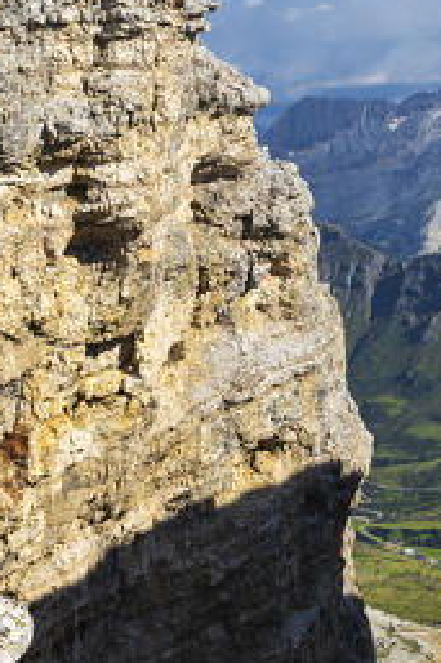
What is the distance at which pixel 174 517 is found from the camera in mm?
66509

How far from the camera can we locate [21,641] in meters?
29.6

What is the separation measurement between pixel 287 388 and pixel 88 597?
1949 centimetres

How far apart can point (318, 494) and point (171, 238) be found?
23116mm

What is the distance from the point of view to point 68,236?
5535 cm

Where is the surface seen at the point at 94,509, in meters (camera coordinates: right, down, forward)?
(-6.72, 9.53, 61.57)

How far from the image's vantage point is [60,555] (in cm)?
6019

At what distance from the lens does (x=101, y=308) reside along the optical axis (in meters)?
58.4

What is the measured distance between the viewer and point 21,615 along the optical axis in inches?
1194

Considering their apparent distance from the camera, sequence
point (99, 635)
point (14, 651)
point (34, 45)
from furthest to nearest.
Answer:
point (99, 635) > point (34, 45) > point (14, 651)

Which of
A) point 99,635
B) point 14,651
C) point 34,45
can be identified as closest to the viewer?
point 14,651

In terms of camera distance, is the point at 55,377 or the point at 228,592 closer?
the point at 55,377

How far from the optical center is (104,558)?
6258 centimetres

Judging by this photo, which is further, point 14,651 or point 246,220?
point 246,220

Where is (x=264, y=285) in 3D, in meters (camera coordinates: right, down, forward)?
(2.83, -2.90, 73.79)

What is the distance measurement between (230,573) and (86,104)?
30.0 metres

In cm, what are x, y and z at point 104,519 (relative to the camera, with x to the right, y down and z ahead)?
(-628, 1025, 6251)

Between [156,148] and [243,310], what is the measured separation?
16.8m

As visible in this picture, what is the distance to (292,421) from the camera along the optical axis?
242 feet

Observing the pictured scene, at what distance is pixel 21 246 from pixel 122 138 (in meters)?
7.17

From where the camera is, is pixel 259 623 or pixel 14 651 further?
pixel 259 623

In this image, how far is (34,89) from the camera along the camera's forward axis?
5189 cm

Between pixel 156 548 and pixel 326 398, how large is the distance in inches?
722
